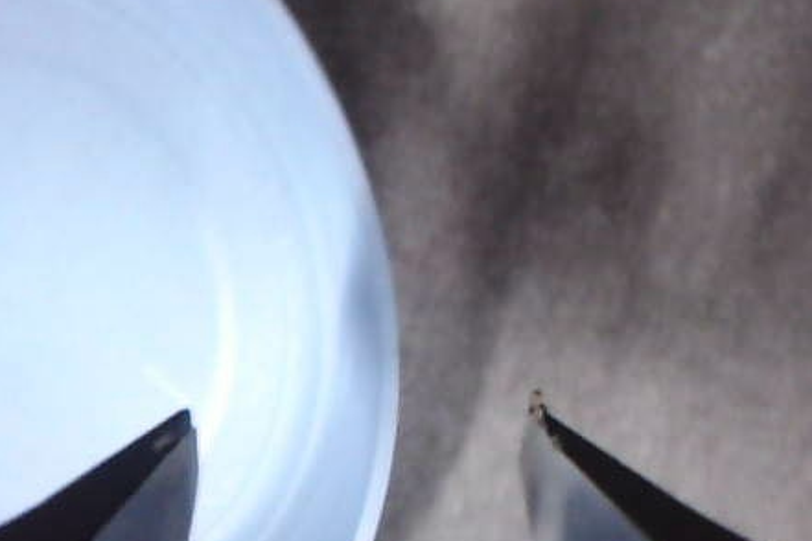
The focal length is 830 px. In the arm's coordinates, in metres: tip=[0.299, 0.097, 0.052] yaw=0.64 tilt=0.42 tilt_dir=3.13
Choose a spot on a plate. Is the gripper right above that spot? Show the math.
Plate: pixel (70, 208)
Going straight down, the gripper lands at: (402, 433)
Gap right in the image ≈ -0.079 m
Gap up in the image ≈ 0.035 m
Image right, in the arm's axes = (cos(yaw), sin(yaw)) = (cos(0.64), sin(0.64)) = (0.802, 0.597)
Image up, in the arm's axes = (-sin(yaw), cos(yaw)) = (-0.597, 0.802)
Move = gap right · image right + gap up · image up = -0.079 · (0.802, 0.597) + 0.035 · (-0.597, 0.802) = (-0.084, -0.019) m
New position = tip + move = (0.299, 0.097) + (-0.084, -0.019) = (0.215, 0.078) m
Length of the move = √((-0.084)² + (-0.019)²) = 0.086 m
Lined up (within 0.02 m)? 0.086 ≥ 0.02, so no
